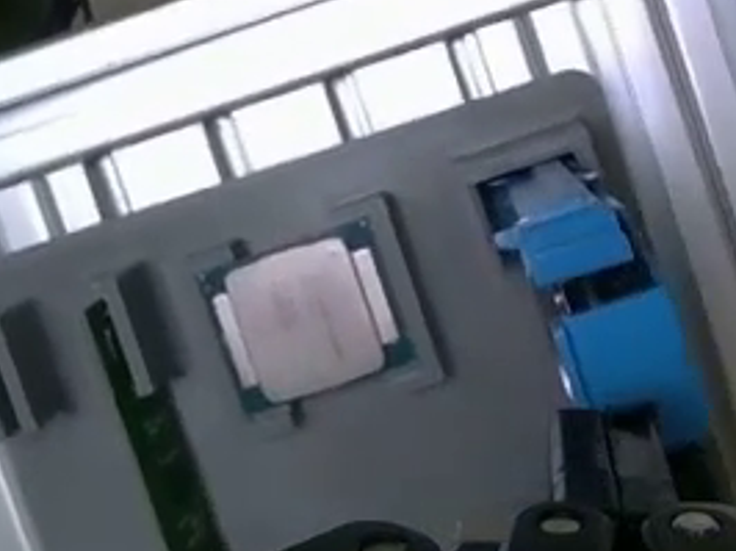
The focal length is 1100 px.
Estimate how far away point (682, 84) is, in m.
0.338
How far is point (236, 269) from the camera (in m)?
0.320
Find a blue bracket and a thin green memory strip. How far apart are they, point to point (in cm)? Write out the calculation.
Blue bracket: at (623, 347), depth ~ 18.0 cm
Thin green memory strip: at (150, 416), depth ~ 32.0 cm
Offset across the image ~ 13.3 cm
Depth offset = 32.0 - 18.0 = 14.0 cm
Straight-line distance = sqrt(offset across the image**2 + depth offset**2) = sqrt(13.3**2 + 14.0**2) = 19.3 cm
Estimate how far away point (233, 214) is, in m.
0.334
